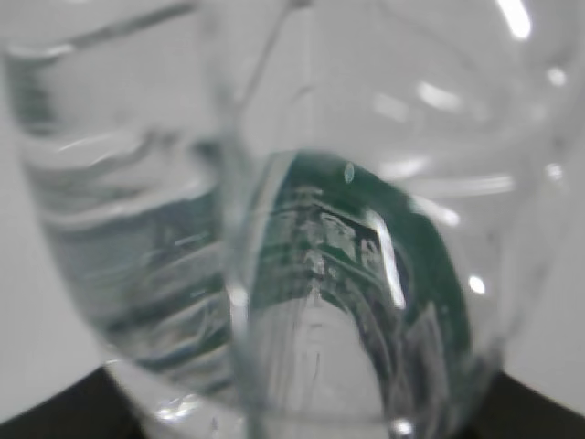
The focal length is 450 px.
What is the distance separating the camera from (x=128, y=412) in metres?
0.07

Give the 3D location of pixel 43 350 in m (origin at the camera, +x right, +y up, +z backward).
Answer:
(-0.153, -0.090, -0.276)

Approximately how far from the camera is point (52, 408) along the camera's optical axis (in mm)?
66

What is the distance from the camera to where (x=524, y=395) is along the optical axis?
6.9 centimetres

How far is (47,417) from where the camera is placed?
0.06 metres

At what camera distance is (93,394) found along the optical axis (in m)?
0.07

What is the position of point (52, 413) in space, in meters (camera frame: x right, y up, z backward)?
(-0.034, -0.030, -0.064)

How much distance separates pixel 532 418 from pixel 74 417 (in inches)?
2.49

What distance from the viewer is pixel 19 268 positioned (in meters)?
0.25

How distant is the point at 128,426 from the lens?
0.06 meters

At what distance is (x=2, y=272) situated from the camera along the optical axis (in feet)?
0.78

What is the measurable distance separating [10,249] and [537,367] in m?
0.29
